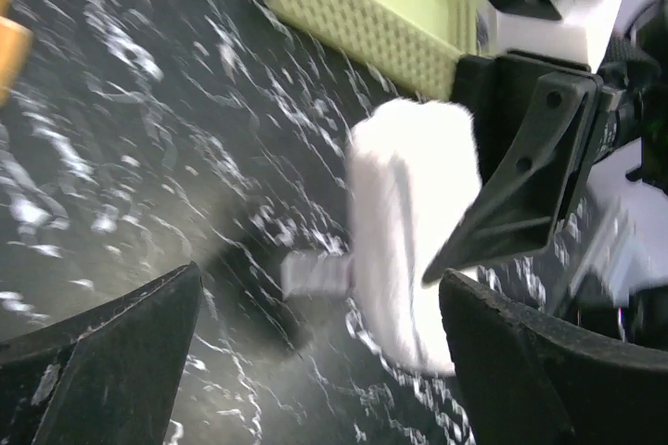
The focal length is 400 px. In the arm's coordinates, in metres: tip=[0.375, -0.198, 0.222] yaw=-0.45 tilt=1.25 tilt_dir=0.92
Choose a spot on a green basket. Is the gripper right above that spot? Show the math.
Green basket: pixel (407, 36)
Going straight down, the gripper lands at: (188, 318)
Gap right in the picture: about 0.182 m
Gap up in the picture: about 0.302 m
Picture right, in the arm's axes = (cos(yaw), sin(yaw)) = (cos(-0.45), sin(-0.45)) = (0.900, -0.435)
Picture up, in the arm's axes = (-sin(yaw), cos(yaw)) = (0.435, 0.900)
Move = gap right * picture right + gap up * picture up = 0.182 * (0.900, -0.435) + 0.302 * (0.435, 0.900) = (0.295, 0.193) m
Goal = tip + move = (0.375, -0.198) + (0.295, 0.193) = (0.670, -0.005) m
Length of the move = sqrt(0.295^2 + 0.193^2) = 0.353 m
Lined up (within 0.02 m)? 0.353 >= 0.02, so no
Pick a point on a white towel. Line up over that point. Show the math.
White towel: pixel (413, 178)
Going straight down, the gripper lands at: (188, 318)
Gap right in the picture: about 0.044 m
Gap up in the picture: about 0.048 m
Picture right, in the arm's axes = (cos(yaw), sin(yaw)) = (cos(-0.45), sin(-0.45)) = (0.900, -0.435)
Picture up, in the arm's axes = (-sin(yaw), cos(yaw)) = (0.435, 0.900)
Move = gap right * picture right + gap up * picture up = 0.044 * (0.900, -0.435) + 0.048 * (0.435, 0.900) = (0.060, 0.024) m
Goal = tip + move = (0.375, -0.198) + (0.060, 0.024) = (0.435, -0.174) m
Length of the move = sqrt(0.060^2 + 0.024^2) = 0.065 m
Lined up before moving (within 0.02 m)? 0.065 >= 0.02, so no
